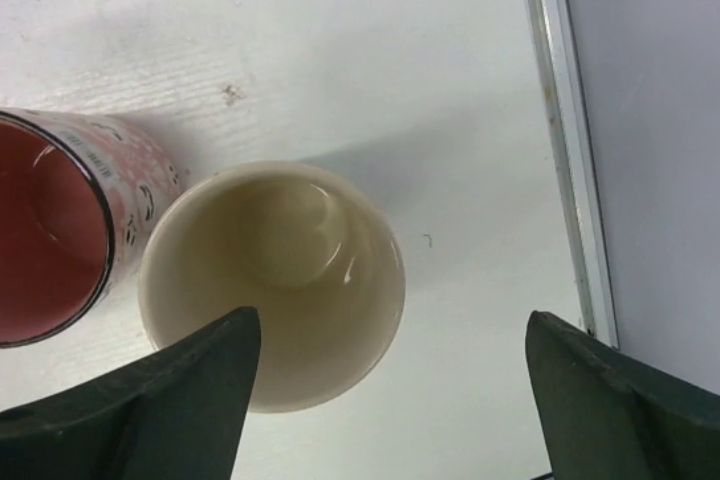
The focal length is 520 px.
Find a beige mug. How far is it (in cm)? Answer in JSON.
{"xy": [275, 236], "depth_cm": 30.7}
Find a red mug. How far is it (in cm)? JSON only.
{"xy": [44, 203], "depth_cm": 28.1}
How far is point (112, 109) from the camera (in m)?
0.28
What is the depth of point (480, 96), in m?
0.32
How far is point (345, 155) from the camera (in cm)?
31.2
